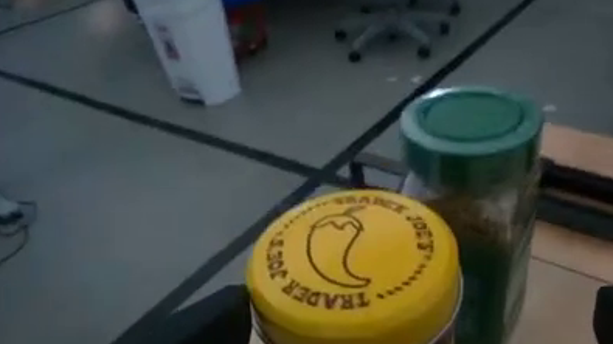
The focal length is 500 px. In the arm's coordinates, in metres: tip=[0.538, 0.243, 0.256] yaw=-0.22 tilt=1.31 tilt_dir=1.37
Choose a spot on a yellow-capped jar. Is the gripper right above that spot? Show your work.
Yellow-capped jar: at (353, 333)
Going straight down, the gripper lands at: (426, 310)
Error right in the image: about -0.014 m
Error up in the image: about -0.013 m
Image right, in the arm's axes = (cos(yaw), sin(yaw)) = (cos(-0.22), sin(-0.22)) = (0.976, -0.218)
Image up, in the arm's axes = (-sin(yaw), cos(yaw)) = (0.218, 0.976)
Move = error right * image right + error up * image up = -0.014 * (0.976, -0.218) + (-0.013) * (0.218, 0.976) = (-0.016, -0.010) m
Goal = tip + move = (0.538, 0.243) + (-0.016, -0.010) = (0.522, 0.233) m
Length of the move = sqrt((-0.016)^2 + (-0.010)^2) = 0.019 m
Lined up (within 0.02 m)? 0.019 < 0.02, so yes
